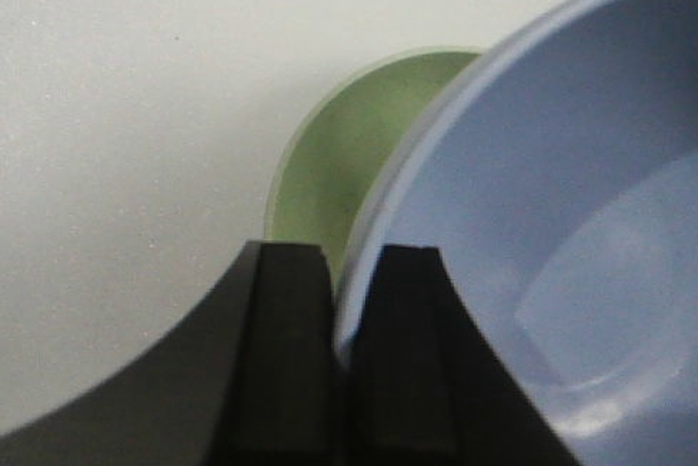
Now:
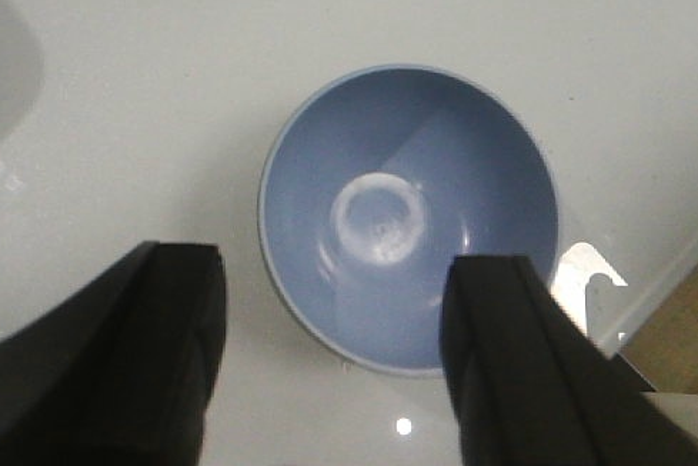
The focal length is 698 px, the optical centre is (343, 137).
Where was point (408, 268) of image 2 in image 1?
hidden
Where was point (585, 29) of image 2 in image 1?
out of view
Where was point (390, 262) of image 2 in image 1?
hidden
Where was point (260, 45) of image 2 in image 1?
out of view
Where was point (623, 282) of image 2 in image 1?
out of view
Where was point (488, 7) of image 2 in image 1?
out of view
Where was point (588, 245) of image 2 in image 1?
hidden
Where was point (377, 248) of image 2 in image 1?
hidden
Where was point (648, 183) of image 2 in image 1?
out of view
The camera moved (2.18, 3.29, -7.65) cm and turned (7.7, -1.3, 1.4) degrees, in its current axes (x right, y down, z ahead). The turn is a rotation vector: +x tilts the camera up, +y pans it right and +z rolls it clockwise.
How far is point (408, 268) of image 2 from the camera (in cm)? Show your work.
Match in image 1: hidden, so can't triangulate
Depth by eye ~ 34.5 cm
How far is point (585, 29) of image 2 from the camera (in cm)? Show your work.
Match in image 1: out of view, so can't triangulate
Depth by eye ~ 40.6 cm
